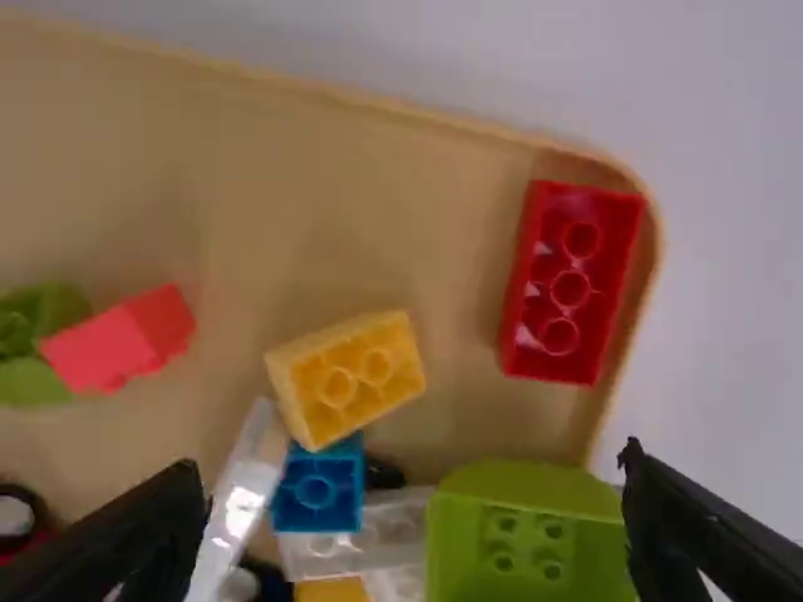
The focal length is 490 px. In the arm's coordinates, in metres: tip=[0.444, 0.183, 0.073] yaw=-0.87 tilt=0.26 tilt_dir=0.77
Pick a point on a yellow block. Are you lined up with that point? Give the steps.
Yellow block: at (345, 375)
Where the gripper would land: (418, 355)
Offset right in the picture ≈ -0.024 m
Offset up in the picture ≈ -0.004 m
Picture right, in the arm's axes = (cos(yaw), sin(yaw)) = (cos(-0.87), sin(-0.87)) = (0.645, -0.764)
Picture up, in the arm's axes = (-sin(yaw), cos(yaw)) = (0.764, 0.645)
Move = offset right · picture right + offset up · picture up = -0.024 · (0.645, -0.764) + (-0.004) · (0.764, 0.645) = (-0.019, 0.016) m
Target = tip + move = (0.444, 0.183) + (-0.019, 0.016) = (0.425, 0.199) m
Distance to move = √((-0.019)² + 0.016²) = 0.025 m
Lined up (within 0.02 m)? 0.025 ≥ 0.02, so no
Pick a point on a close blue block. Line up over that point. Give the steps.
Close blue block: at (319, 488)
Where the gripper would land: (418, 355)
Offset right in the picture ≈ -0.035 m
Offset up in the picture ≈ -0.046 m
Picture right, in the arm's axes = (cos(yaw), sin(yaw)) = (cos(-0.87), sin(-0.87)) = (0.645, -0.764)
Picture up, in the arm's axes = (-sin(yaw), cos(yaw)) = (0.764, 0.645)
Move = offset right · picture right + offset up · picture up = -0.035 · (0.645, -0.764) + (-0.046) · (0.764, 0.645) = (-0.058, -0.003) m
Target = tip + move = (0.444, 0.183) + (-0.058, -0.003) = (0.386, 0.180) m
Distance to move = √((-0.058)² + (-0.003)²) = 0.058 m
Lined up before the move (within 0.02 m)? 0.058 ≥ 0.02, so no
